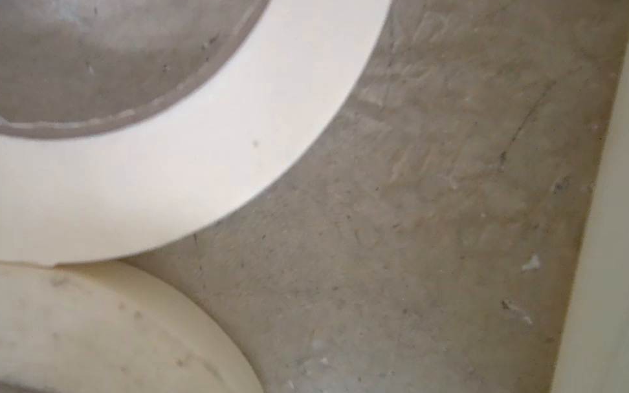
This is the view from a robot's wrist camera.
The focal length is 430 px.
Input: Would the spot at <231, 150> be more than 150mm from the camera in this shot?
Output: nope
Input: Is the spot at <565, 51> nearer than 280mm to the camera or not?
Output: yep
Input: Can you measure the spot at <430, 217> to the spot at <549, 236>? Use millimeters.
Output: 32mm
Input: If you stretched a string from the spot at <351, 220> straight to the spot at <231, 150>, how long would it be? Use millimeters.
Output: 48mm
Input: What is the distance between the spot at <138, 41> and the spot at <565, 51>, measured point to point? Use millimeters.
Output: 107mm
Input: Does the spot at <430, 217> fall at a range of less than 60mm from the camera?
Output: nope
